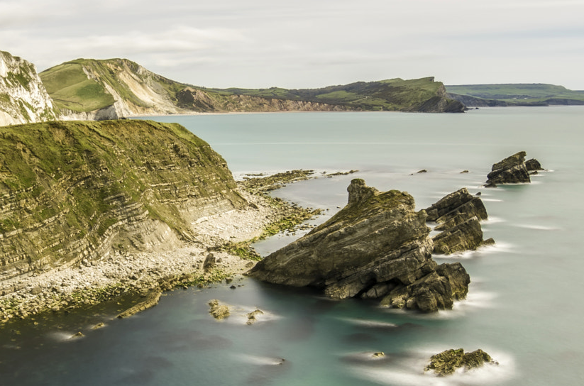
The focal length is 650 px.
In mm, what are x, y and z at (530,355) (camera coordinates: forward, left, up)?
(56388, -18887, -13616)

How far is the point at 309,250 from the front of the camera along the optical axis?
74.1 m

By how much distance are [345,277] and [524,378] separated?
2410 cm

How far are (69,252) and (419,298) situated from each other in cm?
3707

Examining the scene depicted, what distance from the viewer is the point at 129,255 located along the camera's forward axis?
249 ft

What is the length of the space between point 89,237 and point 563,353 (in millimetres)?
49055

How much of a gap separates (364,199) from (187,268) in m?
22.6

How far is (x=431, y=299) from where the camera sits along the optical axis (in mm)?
66313

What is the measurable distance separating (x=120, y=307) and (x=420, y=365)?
28418 mm

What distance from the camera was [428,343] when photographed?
57845 millimetres

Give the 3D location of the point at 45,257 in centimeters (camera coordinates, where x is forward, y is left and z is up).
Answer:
(6579, 2632, -675)

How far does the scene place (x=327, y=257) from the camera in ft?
239

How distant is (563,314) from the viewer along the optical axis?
67826 mm

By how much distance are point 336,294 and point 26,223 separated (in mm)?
33951

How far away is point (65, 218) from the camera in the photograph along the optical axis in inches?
2828

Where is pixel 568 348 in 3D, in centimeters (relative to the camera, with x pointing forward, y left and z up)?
(5882, -2261, -1343)

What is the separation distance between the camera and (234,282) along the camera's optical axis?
7429 centimetres

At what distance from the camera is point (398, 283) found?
70.6m
